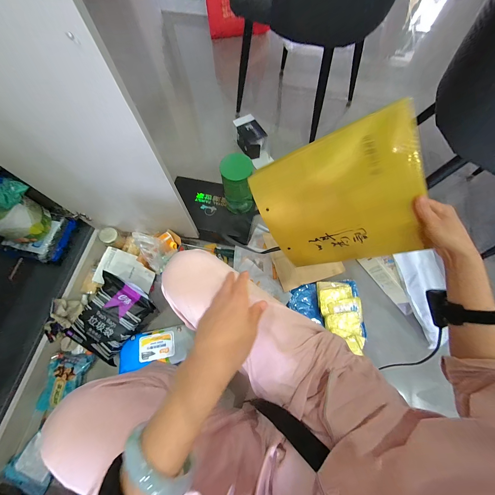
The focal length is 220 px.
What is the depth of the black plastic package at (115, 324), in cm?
69.2
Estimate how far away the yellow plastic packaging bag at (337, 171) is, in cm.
45.6
